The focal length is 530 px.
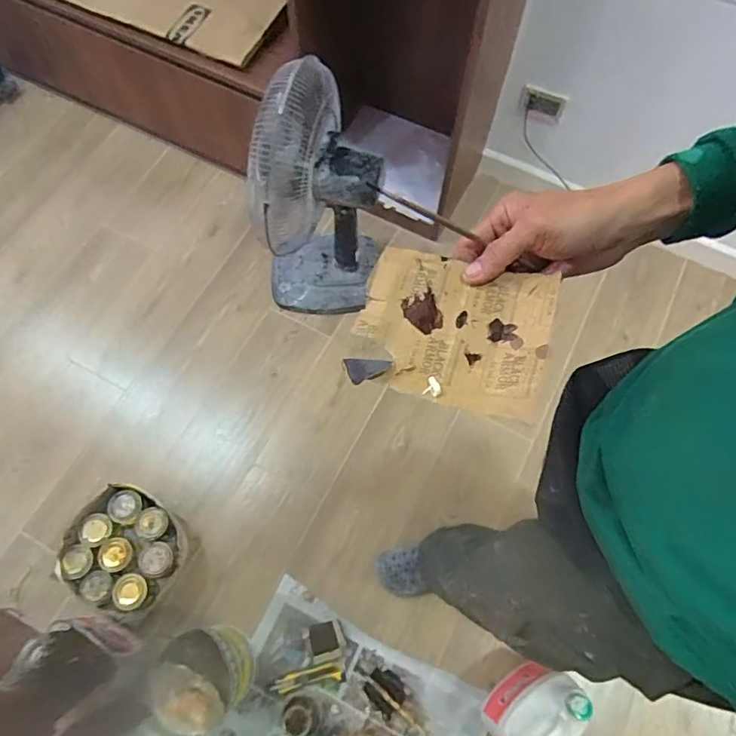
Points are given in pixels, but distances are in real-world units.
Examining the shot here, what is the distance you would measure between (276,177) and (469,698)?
3.898 feet

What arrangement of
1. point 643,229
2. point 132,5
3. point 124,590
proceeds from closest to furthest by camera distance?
point 643,229, point 124,590, point 132,5

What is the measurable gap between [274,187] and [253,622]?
94.8 centimetres

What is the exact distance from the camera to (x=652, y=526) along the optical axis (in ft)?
1.20

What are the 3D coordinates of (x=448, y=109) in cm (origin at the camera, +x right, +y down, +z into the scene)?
(24.5, -78.8, 160.5)

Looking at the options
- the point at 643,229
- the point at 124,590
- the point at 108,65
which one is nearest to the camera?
the point at 643,229

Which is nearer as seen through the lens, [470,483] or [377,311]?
[377,311]

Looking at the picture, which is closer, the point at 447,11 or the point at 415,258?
the point at 415,258

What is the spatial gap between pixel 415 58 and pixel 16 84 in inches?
50.21

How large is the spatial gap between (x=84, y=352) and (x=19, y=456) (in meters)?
0.30

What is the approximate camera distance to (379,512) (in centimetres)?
127.9

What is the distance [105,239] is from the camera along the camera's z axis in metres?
1.59

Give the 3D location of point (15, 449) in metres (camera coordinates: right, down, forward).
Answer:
(-0.867, 0.199, 1.294)

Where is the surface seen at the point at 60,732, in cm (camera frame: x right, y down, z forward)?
(-48.9, 58.0, 83.7)

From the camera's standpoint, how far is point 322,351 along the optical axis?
1435 millimetres

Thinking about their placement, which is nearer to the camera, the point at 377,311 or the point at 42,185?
the point at 377,311

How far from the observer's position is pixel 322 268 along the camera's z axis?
4.772 feet

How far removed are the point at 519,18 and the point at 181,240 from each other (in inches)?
41.19

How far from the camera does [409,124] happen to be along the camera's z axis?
1.60 meters

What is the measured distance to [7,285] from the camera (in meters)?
1.48

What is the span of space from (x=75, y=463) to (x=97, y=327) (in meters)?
0.38

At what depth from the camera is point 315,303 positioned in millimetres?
1462

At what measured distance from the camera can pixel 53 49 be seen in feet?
4.73
